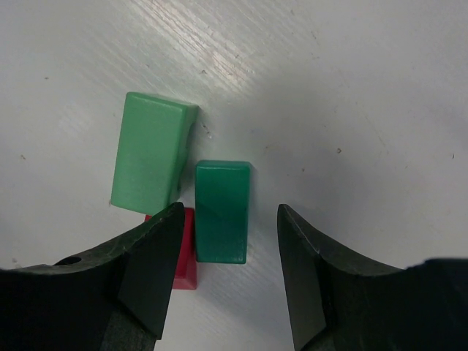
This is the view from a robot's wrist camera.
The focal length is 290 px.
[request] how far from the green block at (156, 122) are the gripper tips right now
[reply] Around 2.2 in, I'd say.
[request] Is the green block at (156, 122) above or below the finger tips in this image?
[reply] The green block at (156, 122) appears above the finger tips in the image.
